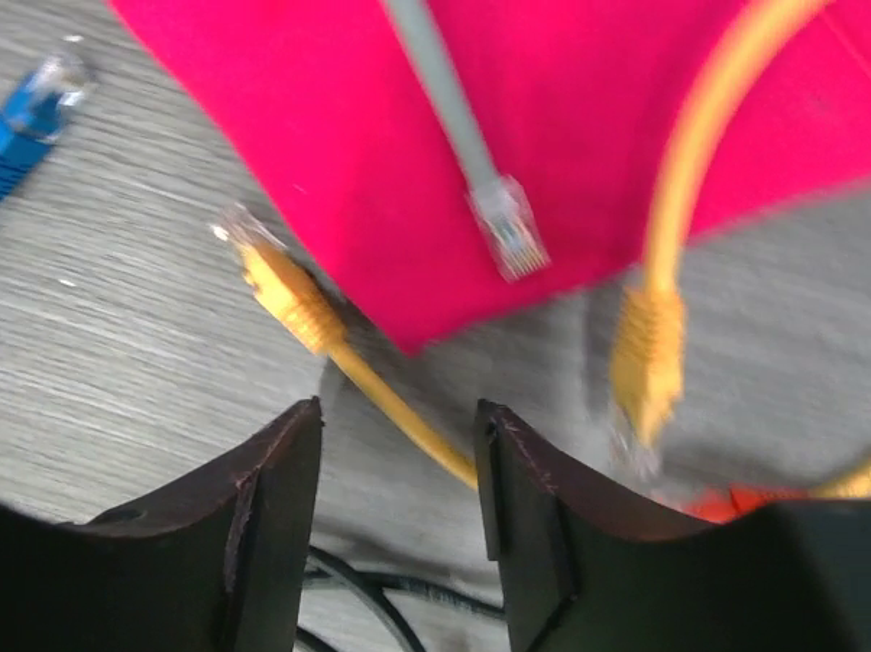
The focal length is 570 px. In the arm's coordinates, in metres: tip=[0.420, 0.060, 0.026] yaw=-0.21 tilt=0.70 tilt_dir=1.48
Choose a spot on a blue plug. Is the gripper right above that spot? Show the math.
Blue plug: at (18, 132)
Where the gripper would land: (400, 412)
Gap right in the picture ≈ -0.095 m
Gap up in the picture ≈ 0.072 m
Picture right, in the arm's axes = (cos(yaw), sin(yaw)) = (cos(-0.21), sin(-0.21)) = (0.978, -0.208)
Picture up, in the arm's axes = (-sin(yaw), cos(yaw)) = (0.208, 0.978)
Move = gap right · picture right + gap up · picture up = -0.095 · (0.978, -0.208) + 0.072 · (0.208, 0.978) = (-0.078, 0.090) m
Goal = tip + move = (0.420, 0.060) + (-0.078, 0.090) = (0.342, 0.150) m
Length of the move = √((-0.078)² + 0.090²) = 0.119 m
Lined up (within 0.02 m)? 0.119 ≥ 0.02, so no
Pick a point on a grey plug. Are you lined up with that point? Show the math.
Grey plug: at (507, 233)
Where the gripper would land: (400, 412)
Gap right in the picture ≈ 0.026 m
Gap up in the picture ≈ 0.047 m
Picture right, in the arm's axes = (cos(yaw), sin(yaw)) = (cos(-0.21), sin(-0.21)) = (0.978, -0.208)
Picture up, in the arm's axes = (-sin(yaw), cos(yaw)) = (0.208, 0.978)
Move = gap right · picture right + gap up · picture up = 0.026 · (0.978, -0.208) + 0.047 · (0.208, 0.978) = (0.035, 0.041) m
Goal = tip + move = (0.420, 0.060) + (0.035, 0.041) = (0.455, 0.101) m
Length of the move = √(0.035² + 0.041²) = 0.054 m
Lined up (within 0.02 m)? 0.054 ≥ 0.02, so no
